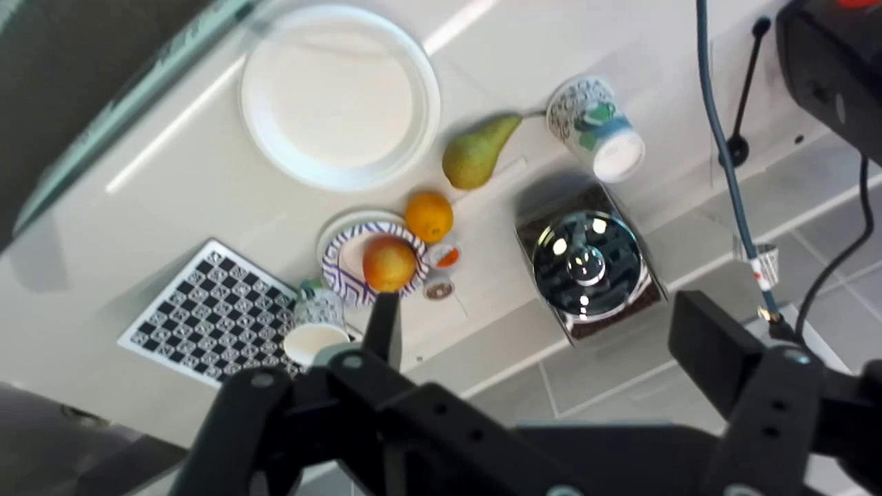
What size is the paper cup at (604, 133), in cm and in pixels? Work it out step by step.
True size ~ 13.6 cm
Opposite edges: (559, 88), (638, 167)
Size in pixels = sqrt((638 - 559)**2 + (167 - 88)**2) = 112 px
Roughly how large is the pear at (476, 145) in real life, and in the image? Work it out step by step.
True size ~ 9.3 cm
Opposite edges: (454, 187), (491, 120)
Size in pixels = sqrt((491 - 454)**2 + (187 - 120)**2) = 77 px
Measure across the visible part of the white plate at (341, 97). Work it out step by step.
True size ~ 22.0 cm
Opposite edges: (241, 98), (439, 98)
Size in pixels = 439 - 241 = 198 px
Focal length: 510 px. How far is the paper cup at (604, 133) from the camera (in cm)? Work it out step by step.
Distance from the camera = focal length * true size / size in pixels = 510 * 13.6 / 112 = 61.9 cm
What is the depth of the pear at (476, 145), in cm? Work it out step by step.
Distance from the camera = focal length * true size / size in pixels = 510 * 9.3 / 77 = 61.6 cm
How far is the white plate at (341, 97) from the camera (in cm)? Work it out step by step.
Distance from the camera = focal length * true size / size in pixels = 510 * 22.0 / 198 = 56.7 cm
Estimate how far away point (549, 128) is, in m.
0.654
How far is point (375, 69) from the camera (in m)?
0.568
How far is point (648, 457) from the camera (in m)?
0.088
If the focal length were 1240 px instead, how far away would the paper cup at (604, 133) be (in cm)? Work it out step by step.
Distance from the camera = focal length * true size / size in pixels = 1240 * 13.6 / 112 = 150.6 cm
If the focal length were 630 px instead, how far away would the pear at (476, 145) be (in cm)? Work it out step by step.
Distance from the camera = focal length * true size / size in pixels = 630 * 9.3 / 77 = 76.1 cm
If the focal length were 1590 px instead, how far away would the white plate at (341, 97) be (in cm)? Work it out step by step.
Distance from the camera = focal length * true size / size in pixels = 1590 * 22.0 / 198 = 176.7 cm
